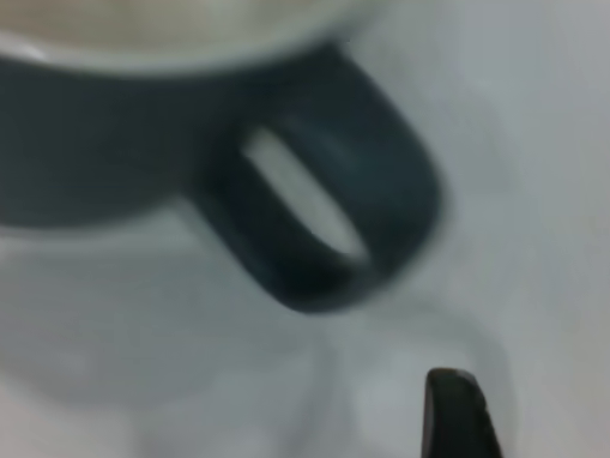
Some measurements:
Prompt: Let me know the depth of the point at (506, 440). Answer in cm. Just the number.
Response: 17.6

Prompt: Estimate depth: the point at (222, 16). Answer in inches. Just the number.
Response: 6.5

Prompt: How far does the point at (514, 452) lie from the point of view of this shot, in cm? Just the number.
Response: 17.8

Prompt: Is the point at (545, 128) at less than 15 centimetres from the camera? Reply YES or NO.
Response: NO

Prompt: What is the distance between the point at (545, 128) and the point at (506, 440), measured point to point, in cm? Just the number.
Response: 7.9

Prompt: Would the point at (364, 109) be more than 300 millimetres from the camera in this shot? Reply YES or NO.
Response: NO

